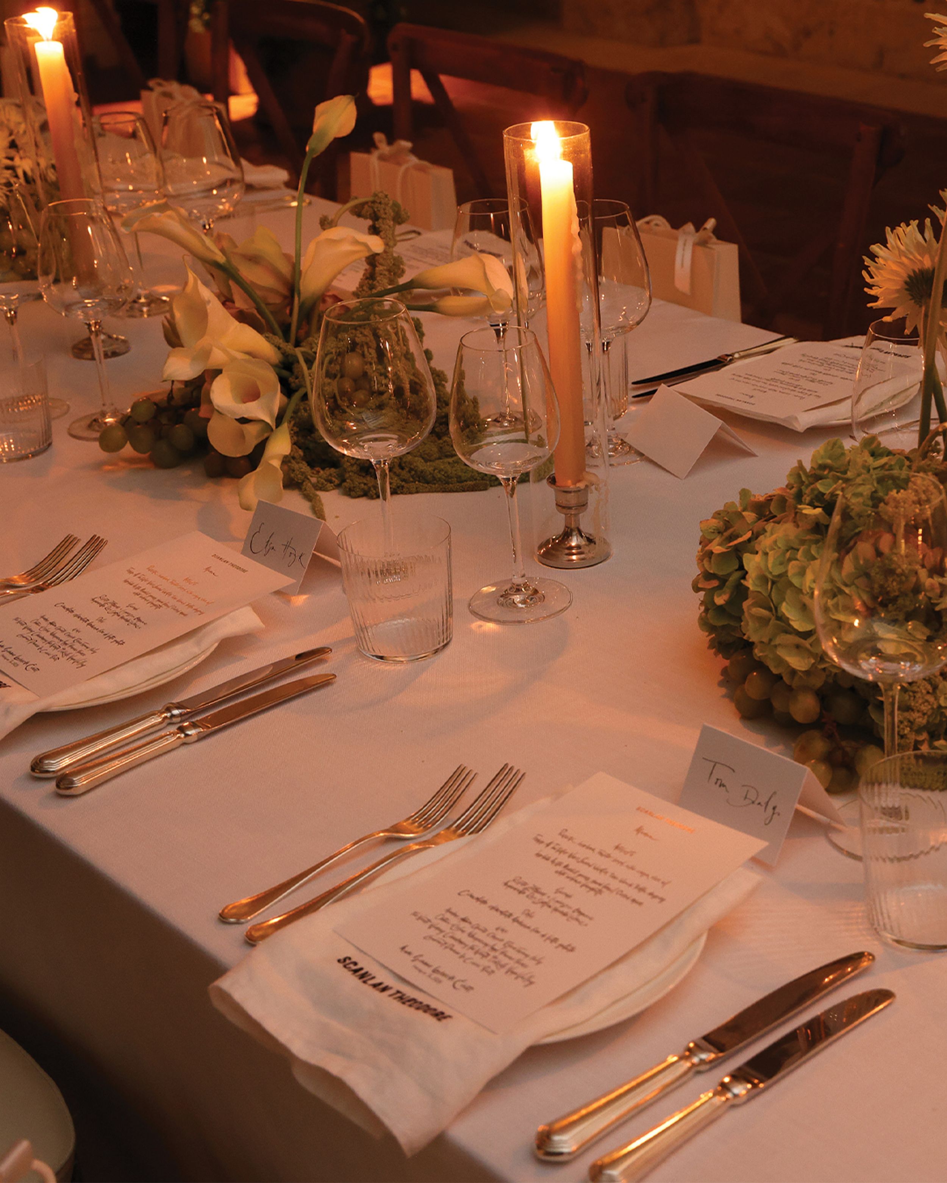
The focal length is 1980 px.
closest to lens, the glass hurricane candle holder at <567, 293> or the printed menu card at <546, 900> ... the printed menu card
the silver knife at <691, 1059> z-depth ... 103.2 centimeters
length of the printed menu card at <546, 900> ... 22.1 centimeters
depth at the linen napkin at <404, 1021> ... 104.5 centimeters
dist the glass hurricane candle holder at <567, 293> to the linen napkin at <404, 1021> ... 63.2 centimeters
